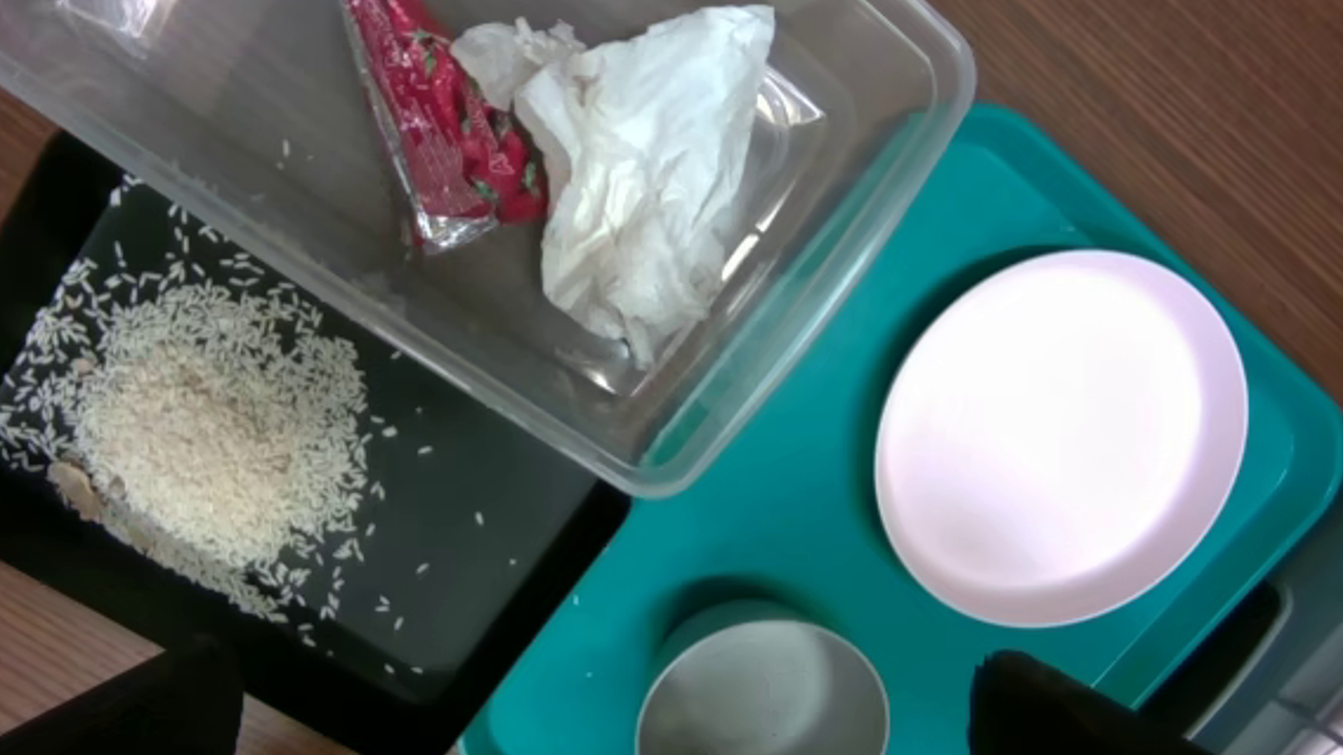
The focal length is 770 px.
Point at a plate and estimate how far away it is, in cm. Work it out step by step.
Position in the image: (1065, 406)
Edge pixels: (918, 580), (1202, 297)
Apparent span = sqrt((1202 - 918)^2 + (580 - 297)^2) = 401 px
Real span: about 18.9 cm
Distance = focal length * real span / apparent span = 770 * 18.9 / 401 = 36.3 cm
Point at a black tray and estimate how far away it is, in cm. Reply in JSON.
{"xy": [400, 720], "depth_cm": 38.6}
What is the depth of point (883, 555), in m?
0.395
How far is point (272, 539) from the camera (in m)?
0.369
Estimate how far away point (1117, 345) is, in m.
0.375
